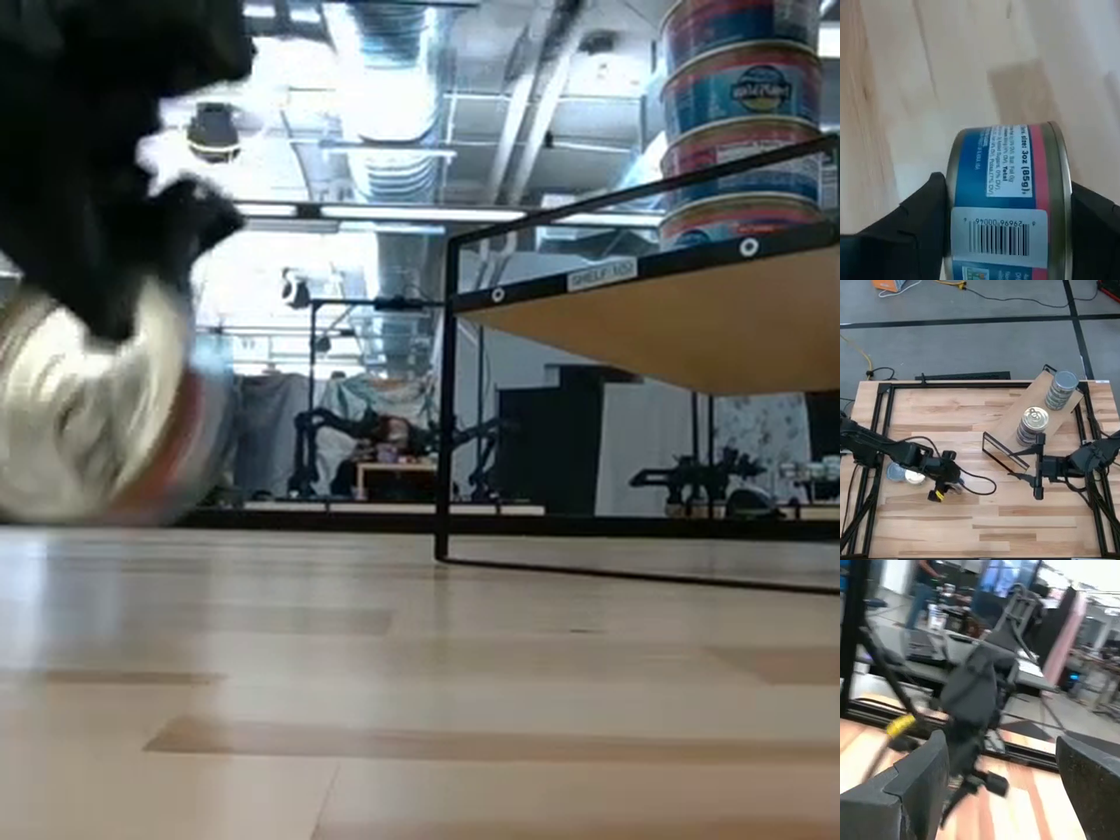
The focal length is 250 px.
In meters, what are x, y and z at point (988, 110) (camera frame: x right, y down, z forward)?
(0.006, -0.023, 0.197)

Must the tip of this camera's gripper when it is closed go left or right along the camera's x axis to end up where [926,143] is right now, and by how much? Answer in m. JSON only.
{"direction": "left", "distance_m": 0.048}

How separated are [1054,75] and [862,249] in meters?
0.197

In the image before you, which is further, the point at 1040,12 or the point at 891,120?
the point at 1040,12

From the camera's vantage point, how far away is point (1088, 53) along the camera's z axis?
20.8 centimetres

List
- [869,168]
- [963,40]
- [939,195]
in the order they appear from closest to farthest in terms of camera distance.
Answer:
[939,195] < [869,168] < [963,40]

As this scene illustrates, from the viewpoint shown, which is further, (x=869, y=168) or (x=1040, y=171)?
(x=869, y=168)

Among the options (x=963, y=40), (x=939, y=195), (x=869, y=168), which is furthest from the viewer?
(x=963, y=40)

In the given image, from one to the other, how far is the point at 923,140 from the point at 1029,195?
4.89 inches

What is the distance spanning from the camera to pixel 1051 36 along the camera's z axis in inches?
8.27

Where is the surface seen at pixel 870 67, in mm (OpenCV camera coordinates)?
(-88, -59, 201)

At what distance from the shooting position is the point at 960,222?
85mm

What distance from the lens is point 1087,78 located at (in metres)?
0.204

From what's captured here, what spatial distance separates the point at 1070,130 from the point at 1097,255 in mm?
140

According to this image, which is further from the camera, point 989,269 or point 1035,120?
point 1035,120

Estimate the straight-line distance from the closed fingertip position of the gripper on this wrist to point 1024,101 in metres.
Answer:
0.106

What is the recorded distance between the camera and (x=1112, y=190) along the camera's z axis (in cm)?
18.8

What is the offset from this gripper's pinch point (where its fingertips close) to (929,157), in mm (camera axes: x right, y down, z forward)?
(-46, -7, 79)

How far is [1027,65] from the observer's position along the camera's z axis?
20.5 centimetres

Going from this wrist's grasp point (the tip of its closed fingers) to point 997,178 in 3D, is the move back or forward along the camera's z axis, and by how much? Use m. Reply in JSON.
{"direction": "back", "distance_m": 0.022}

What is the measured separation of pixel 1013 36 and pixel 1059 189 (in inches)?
6.36

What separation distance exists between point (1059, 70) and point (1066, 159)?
0.437ft

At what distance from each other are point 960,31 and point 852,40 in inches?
3.55

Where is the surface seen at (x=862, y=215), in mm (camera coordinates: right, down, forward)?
(-85, 55, 179)

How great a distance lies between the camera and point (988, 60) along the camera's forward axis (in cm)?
20.5

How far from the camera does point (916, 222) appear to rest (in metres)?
0.063

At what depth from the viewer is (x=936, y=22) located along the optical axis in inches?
8.25
